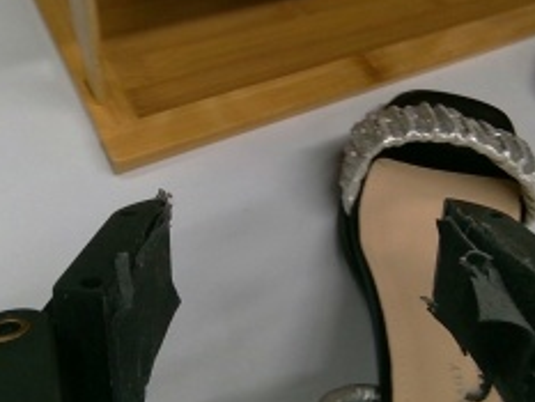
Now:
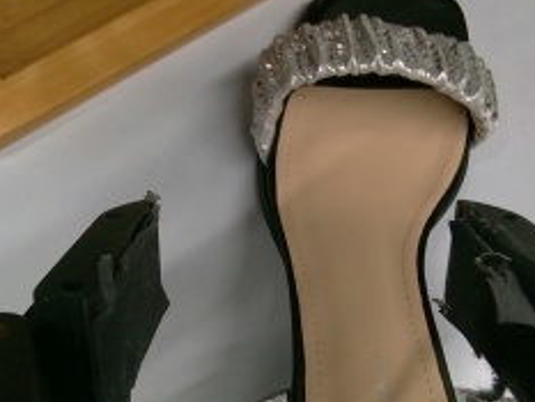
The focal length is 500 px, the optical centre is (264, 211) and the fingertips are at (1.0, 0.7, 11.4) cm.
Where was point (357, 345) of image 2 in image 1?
[434, 359]
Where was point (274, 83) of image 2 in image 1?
[368, 143]
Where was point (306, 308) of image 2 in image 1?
[391, 321]
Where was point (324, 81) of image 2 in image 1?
[408, 149]
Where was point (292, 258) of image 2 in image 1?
[377, 283]
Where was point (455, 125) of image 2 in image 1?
[509, 207]
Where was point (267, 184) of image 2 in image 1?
[350, 230]
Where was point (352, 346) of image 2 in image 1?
[430, 359]
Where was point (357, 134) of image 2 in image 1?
[429, 198]
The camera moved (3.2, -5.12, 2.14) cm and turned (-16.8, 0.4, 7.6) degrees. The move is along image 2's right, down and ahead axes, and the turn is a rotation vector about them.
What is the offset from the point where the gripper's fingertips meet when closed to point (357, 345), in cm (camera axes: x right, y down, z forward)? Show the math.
In image 1: (434, 359)
Lens distortion: small
Corrected for the turn = (434, 359) rotated by (16.8, -0.4, -7.6) degrees = (432, 186)
Shift in y = 186 − 345 = -159 px
Pixels from centre = 186 − 211 = -25 px
Depth = (focal length × move down − pixels from centre × move ahead) ÷ shift = (500 × (-5.12) − (-25) × 2.14) ÷ (-159) = (-2560 − (-53.5)) ÷ (-159) = -2506.5 ÷ (-159) = 15.8 cm
Right of the camera = (x − centre x) × depth ÷ focal length = (357 − 264) × 15.8 ÷ 500 = 2.9 cm
Down from the camera = (y − centre y) × depth ÷ focal length = (345 − 211) × 15.8 ÷ 500 = 4.2 cm
From the fingertips = (right, down, depth) − fingertips = (2.9, 4.2, 15.8) − (1.0, 0.7, 11.4) = (1.9, 3.5, 4.4) cm
Would the fingertips close on that exact spot? no
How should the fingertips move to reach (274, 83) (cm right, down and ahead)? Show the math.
In image 1: (368, 143)
Lens distortion: small
Corrected for the turn = (368, 143) rotated by (16.8, -0.4, -7.6) degrees = (353, -32)
Shift in y = -32 − 83 = -115 px
Pixels from centre = -32 − 211 = -243 px
Depth = (focal length × move down − pixels from centre × move ahead) ÷ shift = (500 × (-5.12) − (-243) × 2.14) ÷ (-115) = (-2560 − (-520.02)) ÷ (-115) = -2039.98 ÷ (-115) = 17.7 cm
Right of the camera = (x − centre x) × depth ÷ focal length = (274 − 264) × 17.7 ÷ 500 = 0.4 cm
Down from the camera = (y − centre y) × depth ÷ focal length = (83 − 211) × 17.7 ÷ 500 = -4.5 cm
From the fingertips = (right, down, depth) − fingertips = (0.4, -4.5, 17.7) − (1.0, 0.7, 11.4) = (-0.6, -5.2, 6.3) cm
Would the fingertips close on that exact spot? no
